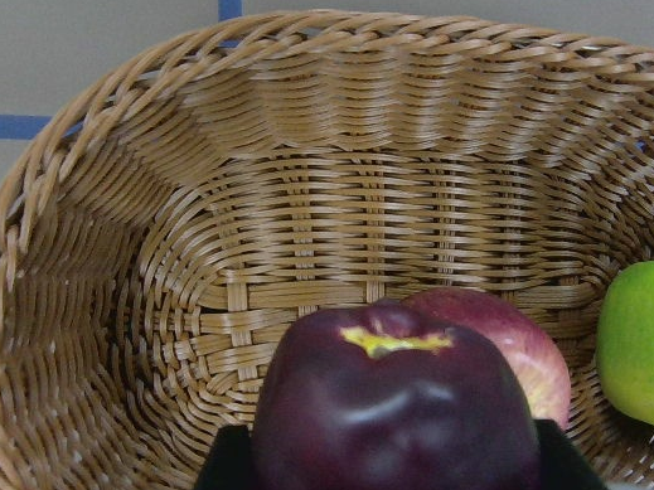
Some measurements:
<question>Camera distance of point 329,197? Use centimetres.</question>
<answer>26.5cm.</answer>
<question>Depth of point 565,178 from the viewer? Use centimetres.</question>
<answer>28.8cm.</answer>
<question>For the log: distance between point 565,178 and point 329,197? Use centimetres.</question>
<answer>12.0cm.</answer>
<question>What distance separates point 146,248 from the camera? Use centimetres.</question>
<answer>25.1cm.</answer>
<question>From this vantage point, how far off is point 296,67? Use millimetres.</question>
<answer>213mm.</answer>
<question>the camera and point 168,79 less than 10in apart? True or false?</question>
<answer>True.</answer>
